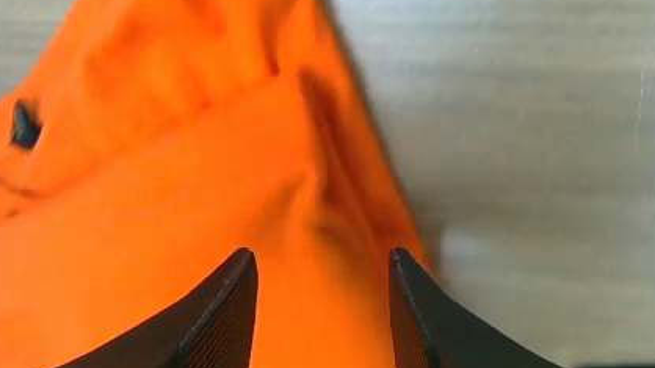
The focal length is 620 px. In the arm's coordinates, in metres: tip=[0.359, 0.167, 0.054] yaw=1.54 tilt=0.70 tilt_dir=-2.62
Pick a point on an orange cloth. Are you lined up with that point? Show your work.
Orange cloth: at (191, 91)
Spot straight below the gripper: (348, 236)
Error right in the picture ≈ -0.050 m
Error up in the picture ≈ 0.035 m
Picture right, in the arm's axes = (cos(yaw), sin(yaw)) = (cos(1.54), sin(1.54)) = (0.031, 1.000)
Picture up, in the arm's axes = (-sin(yaw), cos(yaw)) = (-1.000, 0.031)
Move = error right × picture right + error up × picture up = -0.050 × (0.031, 1.000) + 0.035 × (-1.000, 0.031) = (-0.037, -0.049) m
New position = tip + move = (0.359, 0.167) + (-0.037, -0.049) = (0.322, 0.118) m
Distance to move = √((-0.037)² + (-0.049)²) = 0.061 m
Lined up (within 0.02 m)? 0.061 ≥ 0.02, so no
